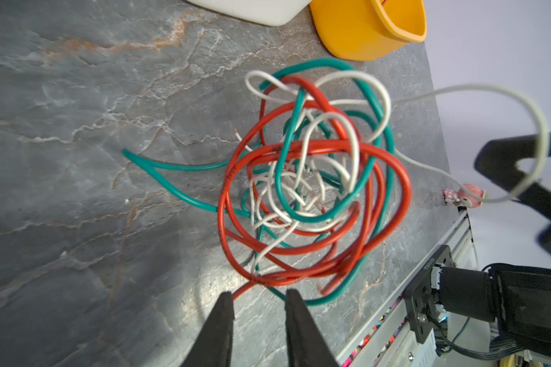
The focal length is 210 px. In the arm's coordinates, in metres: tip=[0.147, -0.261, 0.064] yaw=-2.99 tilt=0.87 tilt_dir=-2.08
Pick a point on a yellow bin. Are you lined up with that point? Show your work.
Yellow bin: at (364, 29)
Spot straight below the gripper: (206, 282)
Offset right in the picture ≈ 0.131 m
Offset up in the picture ≈ 0.208 m
Picture right, in the arm's axes = (cos(yaw), sin(yaw)) = (cos(-2.99), sin(-2.99)) = (-0.989, -0.151)
Picture up, in the arm's axes = (-sin(yaw), cos(yaw)) = (0.151, -0.989)
Move = offset right × picture right + offset up × picture up = 0.131 × (-0.989, -0.151) + 0.208 × (0.151, -0.989) = (-0.098, -0.225) m
Target = tip + move = (0.147, -0.261) + (-0.098, -0.225) = (0.049, -0.486) m
Distance to move = √((-0.098)² + (-0.225)²) = 0.245 m
Lined up (within 0.02 m)? 0.245 ≥ 0.02, so no
